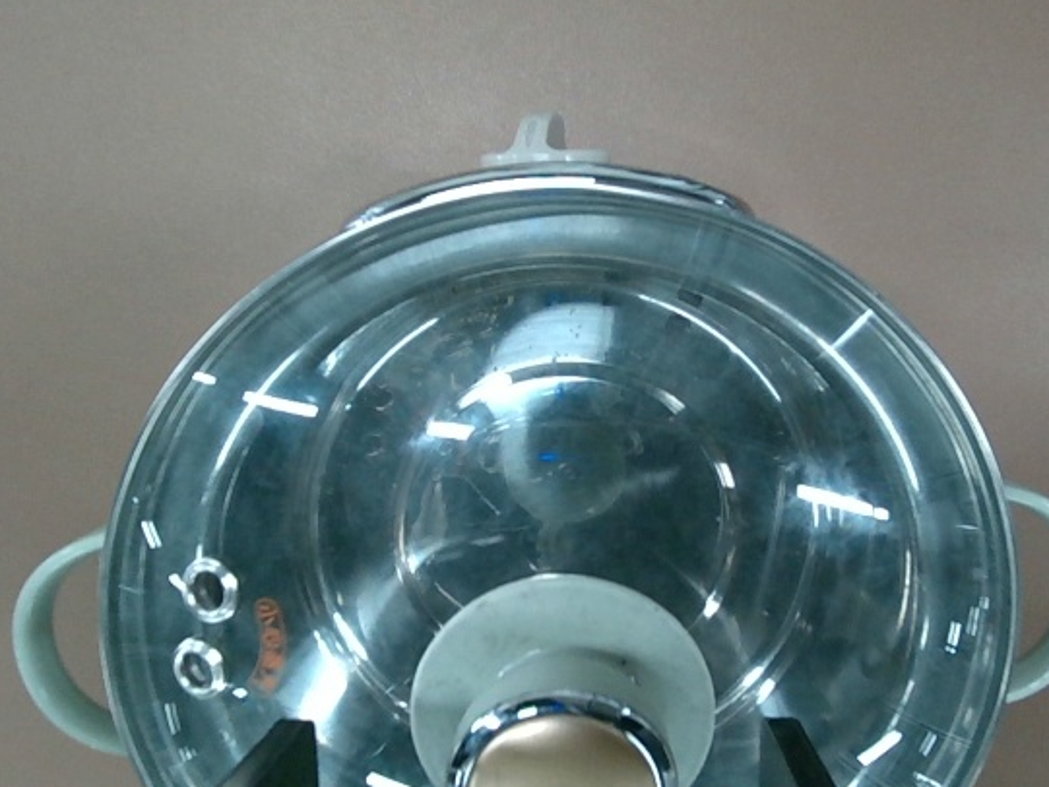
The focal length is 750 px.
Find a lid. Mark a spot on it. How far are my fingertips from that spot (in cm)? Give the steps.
Where the fingertips would meet: at (540, 734), depth ≈ 16.4 cm
Lid: at (553, 369), depth ≈ 18.7 cm
Ahead = object depth - fingertip depth = 18.7 - 16.4 = 2.3 cm
Right of the fingertips ≈ 0.2 cm
Down from the fingertips ≈ -8.2 cm
Straight-line distance = sqrt(ahead^2 + right^2 + down^2) = sqrt(2.3^2 + 0.2^2 + (-8.2)^2) = 8.5 cm
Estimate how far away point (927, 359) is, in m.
0.17
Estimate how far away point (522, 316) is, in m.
0.18
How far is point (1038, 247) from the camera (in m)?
0.31
